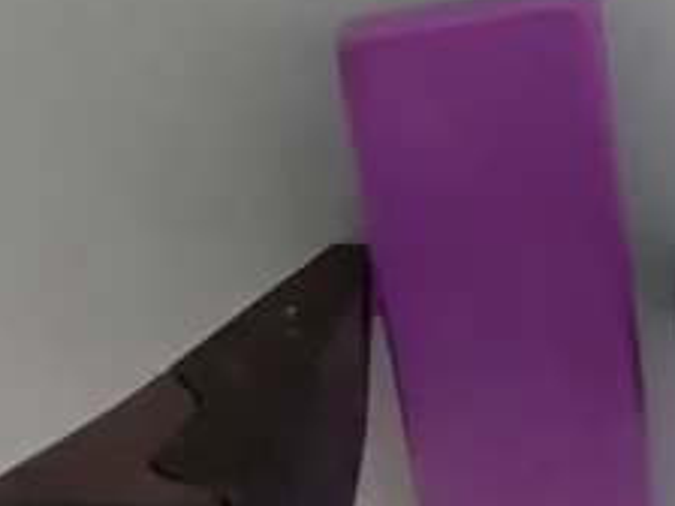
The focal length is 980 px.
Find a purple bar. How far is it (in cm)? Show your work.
Position in the image: (474, 76)
Edges: (393, 346), (632, 317)
Size in pixels = sqrt((632 - 393)**2 + (346 - 317)**2) = 241 px
True size ~ 2.4 cm
Depth = focal length * true size / size in pixels = 980 * 2.4 / 241 = 9.8 cm
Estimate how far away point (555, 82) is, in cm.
9.0
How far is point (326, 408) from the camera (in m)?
0.081
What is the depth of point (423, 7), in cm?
10.2
